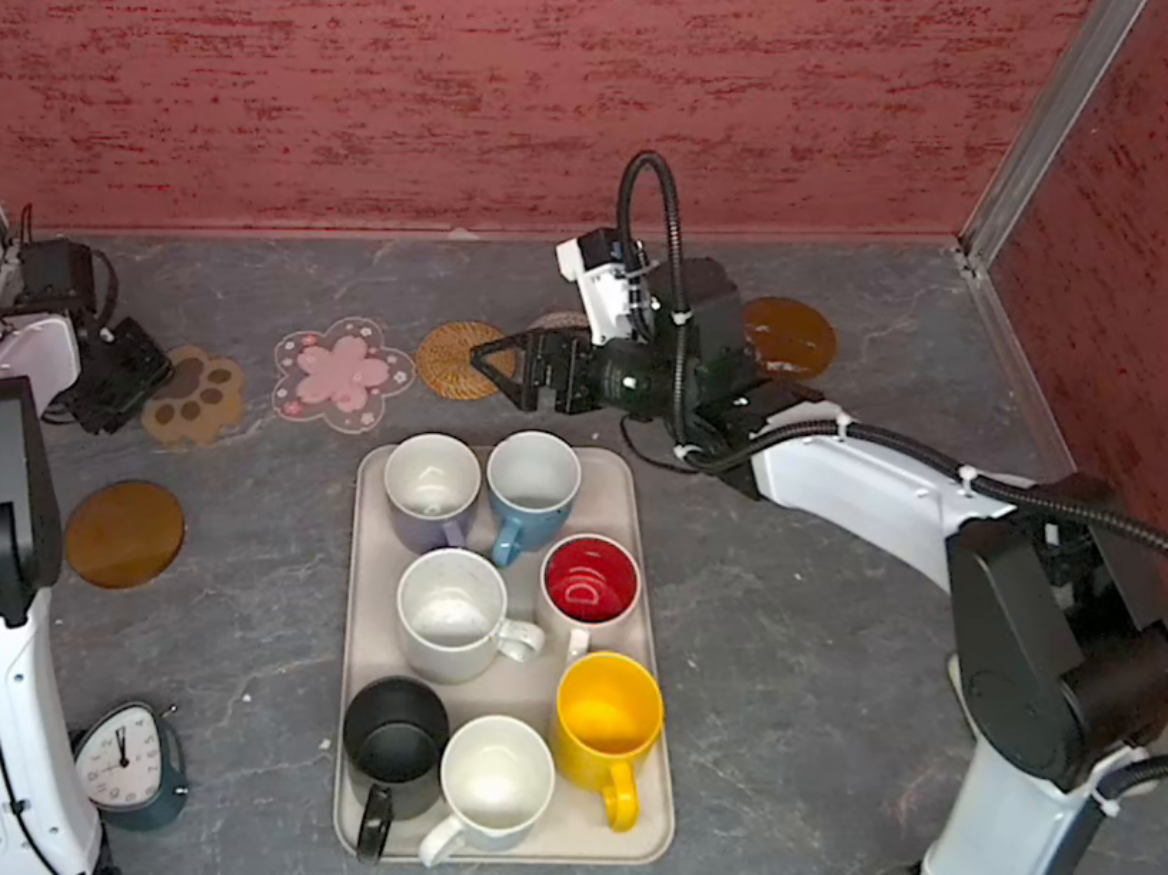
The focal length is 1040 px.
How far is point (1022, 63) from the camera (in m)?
1.082
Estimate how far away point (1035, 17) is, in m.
1.040
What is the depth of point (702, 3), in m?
1.018
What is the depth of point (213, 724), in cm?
87.9
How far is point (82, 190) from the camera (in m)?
1.225
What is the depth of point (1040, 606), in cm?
49.5
